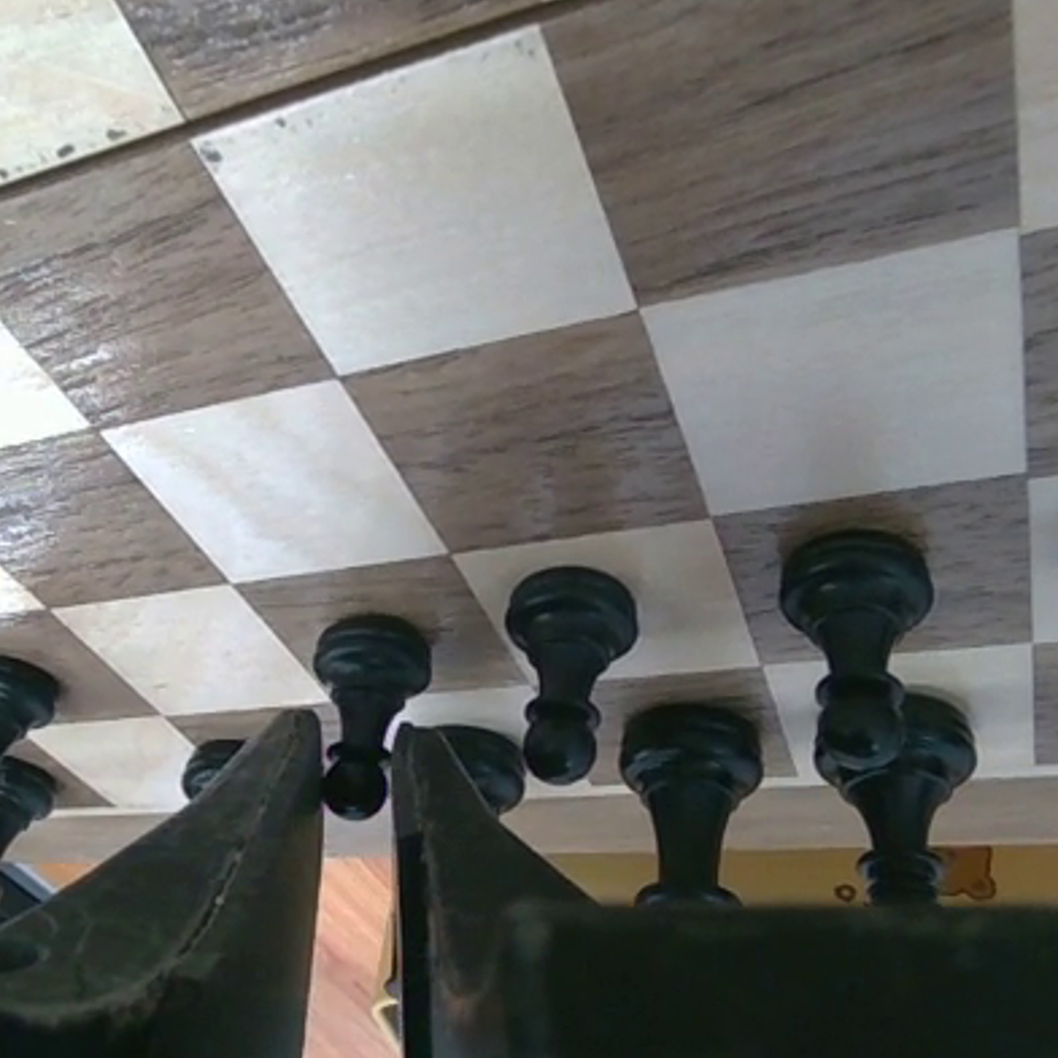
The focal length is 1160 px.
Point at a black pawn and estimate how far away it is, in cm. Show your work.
Pixel: (368, 665)
Opposite edges: (371, 614), (371, 813)
Apparent size = 813 - 614 = 199 px
Actual size ~ 2.6 cm
Distance from the camera = focal length * actual size / apparent size = 1160 * 2.6 / 199 = 15.2 cm
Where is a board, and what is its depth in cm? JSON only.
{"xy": [427, 201], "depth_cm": 9.8}
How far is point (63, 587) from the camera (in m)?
0.158
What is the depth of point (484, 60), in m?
0.087
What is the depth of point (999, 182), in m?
0.088
